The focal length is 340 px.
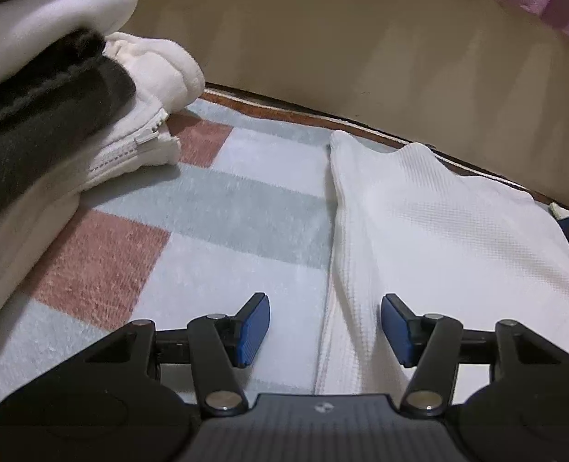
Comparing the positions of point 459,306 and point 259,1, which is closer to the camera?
point 459,306

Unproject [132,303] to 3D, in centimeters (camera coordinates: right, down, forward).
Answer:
(-7.6, 3.6, 15.9)

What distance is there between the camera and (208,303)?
169 mm

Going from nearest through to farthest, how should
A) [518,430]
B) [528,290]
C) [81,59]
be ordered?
[518,430], [81,59], [528,290]

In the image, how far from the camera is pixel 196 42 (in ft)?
1.007

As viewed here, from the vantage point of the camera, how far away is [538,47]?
0.224 m

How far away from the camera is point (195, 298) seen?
0.169 m

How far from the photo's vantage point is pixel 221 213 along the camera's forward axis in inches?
8.42

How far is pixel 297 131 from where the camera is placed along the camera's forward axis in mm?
298

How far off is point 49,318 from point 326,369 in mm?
138

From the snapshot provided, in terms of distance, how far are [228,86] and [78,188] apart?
0.673 ft

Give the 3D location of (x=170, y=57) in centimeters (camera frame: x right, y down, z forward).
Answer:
(-9.0, -13.1, 23.0)

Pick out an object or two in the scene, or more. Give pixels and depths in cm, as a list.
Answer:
- checked blanket [226,195]: 22.5 cm

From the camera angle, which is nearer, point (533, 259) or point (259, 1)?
point (533, 259)

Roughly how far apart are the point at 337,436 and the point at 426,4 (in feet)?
1.040

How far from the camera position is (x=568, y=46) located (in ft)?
0.685

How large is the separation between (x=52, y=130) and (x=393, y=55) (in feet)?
0.915

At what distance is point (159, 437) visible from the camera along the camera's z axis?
5.2cm
